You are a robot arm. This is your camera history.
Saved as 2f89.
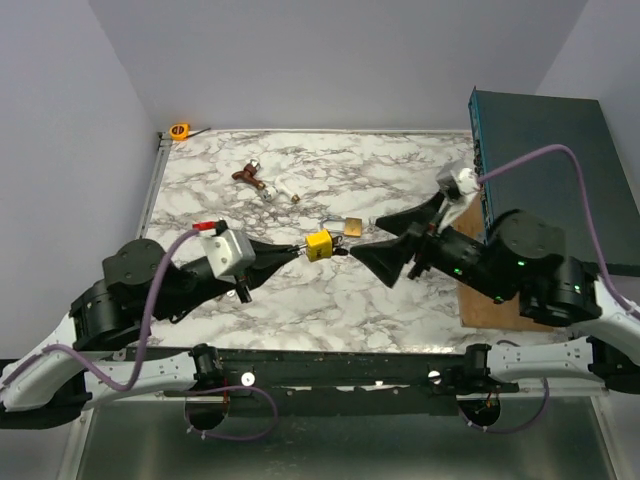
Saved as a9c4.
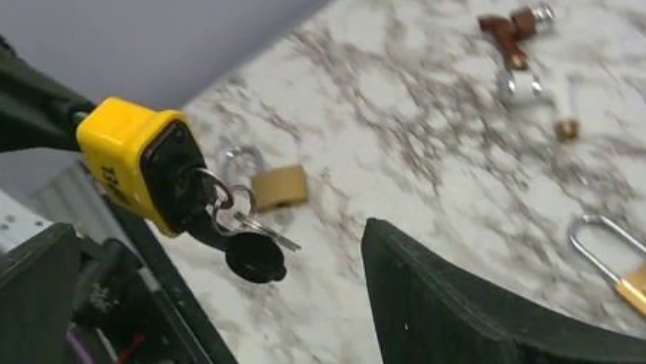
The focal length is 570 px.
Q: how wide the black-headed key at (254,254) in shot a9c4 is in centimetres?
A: approx. 2.1 centimeters
